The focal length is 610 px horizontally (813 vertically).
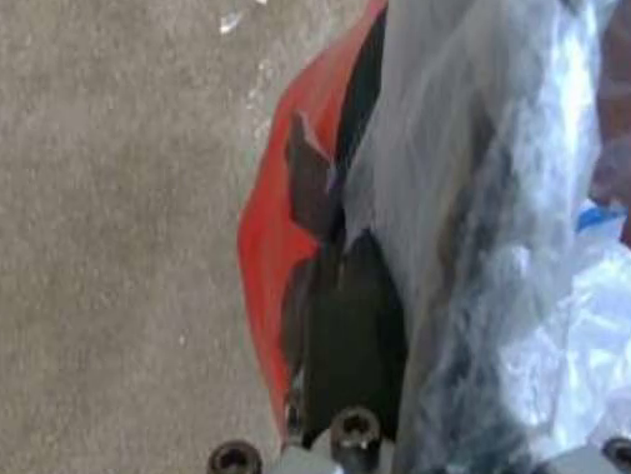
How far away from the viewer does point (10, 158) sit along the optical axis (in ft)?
1.451

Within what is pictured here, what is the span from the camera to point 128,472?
17.30 inches

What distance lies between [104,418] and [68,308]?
65mm

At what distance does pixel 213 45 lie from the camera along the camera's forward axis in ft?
1.693

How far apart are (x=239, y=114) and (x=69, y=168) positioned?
138mm

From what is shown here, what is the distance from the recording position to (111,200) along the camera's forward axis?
465mm

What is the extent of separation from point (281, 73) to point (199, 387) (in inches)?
8.41

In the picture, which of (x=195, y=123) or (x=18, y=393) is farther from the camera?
(x=195, y=123)

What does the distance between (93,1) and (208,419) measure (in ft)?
0.848

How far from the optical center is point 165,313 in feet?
1.532

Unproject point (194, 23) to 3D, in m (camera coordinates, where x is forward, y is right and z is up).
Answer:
(0.512, -0.100, 0.131)

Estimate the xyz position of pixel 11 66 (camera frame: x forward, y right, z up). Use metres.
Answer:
(0.452, -0.221, 0.092)

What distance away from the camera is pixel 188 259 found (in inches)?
18.92

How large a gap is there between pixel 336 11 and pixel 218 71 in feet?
0.409

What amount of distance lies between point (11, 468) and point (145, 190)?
175mm

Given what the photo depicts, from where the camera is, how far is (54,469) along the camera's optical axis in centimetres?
42.2

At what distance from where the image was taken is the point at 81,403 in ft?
1.428

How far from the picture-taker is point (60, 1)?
18.62 inches

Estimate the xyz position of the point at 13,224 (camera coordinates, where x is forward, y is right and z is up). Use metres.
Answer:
(0.436, -0.214, 0.006)
